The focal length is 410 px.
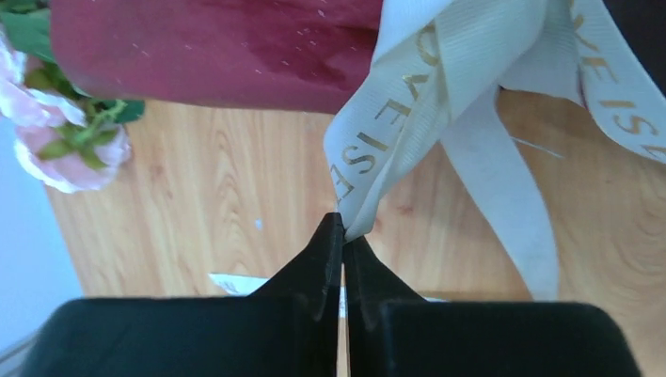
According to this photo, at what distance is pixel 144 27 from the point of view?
17.0cm

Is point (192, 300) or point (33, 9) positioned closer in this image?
point (192, 300)

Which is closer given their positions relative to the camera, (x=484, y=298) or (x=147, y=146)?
(x=484, y=298)

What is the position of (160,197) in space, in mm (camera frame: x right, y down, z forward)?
(-138, 7, 330)

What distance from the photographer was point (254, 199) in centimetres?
25.9

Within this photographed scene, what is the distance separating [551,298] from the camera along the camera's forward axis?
16.5cm

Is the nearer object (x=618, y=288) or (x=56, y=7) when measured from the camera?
(x=618, y=288)

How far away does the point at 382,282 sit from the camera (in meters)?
0.090

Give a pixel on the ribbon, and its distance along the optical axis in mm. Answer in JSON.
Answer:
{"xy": [384, 137], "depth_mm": 103}

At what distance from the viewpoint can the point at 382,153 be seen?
4.14 inches

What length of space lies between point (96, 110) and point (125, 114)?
0.019m

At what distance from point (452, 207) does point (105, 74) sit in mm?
171

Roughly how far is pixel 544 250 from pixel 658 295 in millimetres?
40

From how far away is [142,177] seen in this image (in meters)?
0.333

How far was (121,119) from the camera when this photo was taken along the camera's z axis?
297mm

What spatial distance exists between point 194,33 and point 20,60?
0.494ft

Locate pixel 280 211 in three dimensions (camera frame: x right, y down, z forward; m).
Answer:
(-0.031, 0.014, 0.248)

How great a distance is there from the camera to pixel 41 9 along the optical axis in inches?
9.47
